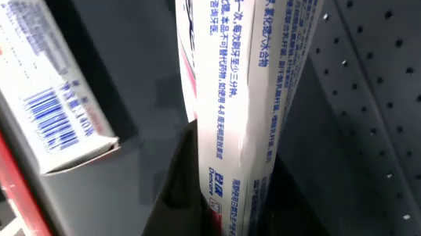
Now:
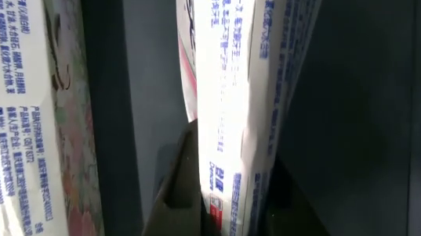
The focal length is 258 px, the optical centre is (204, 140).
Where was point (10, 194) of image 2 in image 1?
[41, 51]
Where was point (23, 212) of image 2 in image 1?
[52, 62]
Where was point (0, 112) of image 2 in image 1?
[17, 5]
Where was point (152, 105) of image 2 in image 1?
[106, 35]
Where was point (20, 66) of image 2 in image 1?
out of view
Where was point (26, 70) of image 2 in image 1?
out of view
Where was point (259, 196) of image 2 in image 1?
on the gripper
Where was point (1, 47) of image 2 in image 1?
out of view
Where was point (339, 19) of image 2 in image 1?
out of view
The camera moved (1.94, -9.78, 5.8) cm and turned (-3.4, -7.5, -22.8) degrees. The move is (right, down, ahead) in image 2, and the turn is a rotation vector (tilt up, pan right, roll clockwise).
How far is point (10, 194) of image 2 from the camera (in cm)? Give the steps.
Same point in image 1: (41, 51)
Lens distortion: small
Corrected for the turn = (41, 51) rotated by (3.4, 7.5, 22.8) degrees = (127, -9)
Shift in y = -9 - 194 = -203 px
Pixels from centre = -9 - 140 = -149 px
Depth = (focal length × move down - pixels from centre × move ahead) / shift = (258 × (-9.78) - (-149) × 5.8) / (-203) = (-2523.24 - (-864.2)) / (-203) = -1659.04 / (-203) = 8.2 cm
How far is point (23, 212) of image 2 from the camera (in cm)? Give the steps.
Same point in image 1: (52, 62)
Lens distortion: small
Corrected for the turn = (52, 62) rotated by (3.4, 7.5, 22.8) degrees = (133, 5)
Shift in y = 5 - 212 = -207 px
Pixels from centre = 5 - 140 = -135 px
Depth = (focal length × move down - pixels from centre × move ahead) / shift = (258 × (-9.78) - (-135) × 5.8) / (-207) = (-2523.24 - (-783)) / (-207) = -1740.24 / (-207) = 8.4 cm
